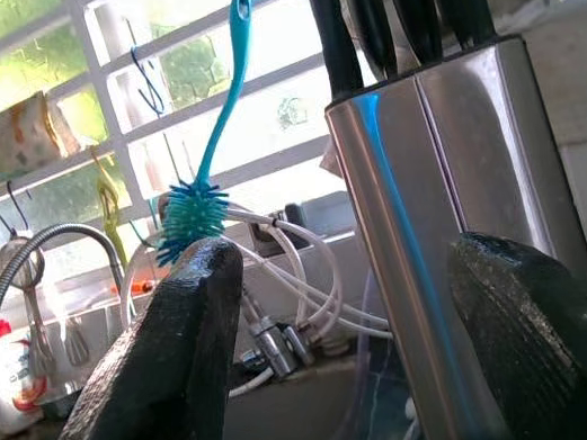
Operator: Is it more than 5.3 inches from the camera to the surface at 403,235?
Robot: Yes.
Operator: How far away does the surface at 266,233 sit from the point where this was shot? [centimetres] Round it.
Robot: 62 centimetres.
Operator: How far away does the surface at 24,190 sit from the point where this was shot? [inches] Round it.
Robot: 27 inches.
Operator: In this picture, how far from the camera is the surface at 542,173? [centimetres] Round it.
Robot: 22 centimetres.
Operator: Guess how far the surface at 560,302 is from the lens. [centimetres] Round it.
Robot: 7 centimetres.
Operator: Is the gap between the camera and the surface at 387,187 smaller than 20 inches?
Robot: Yes.
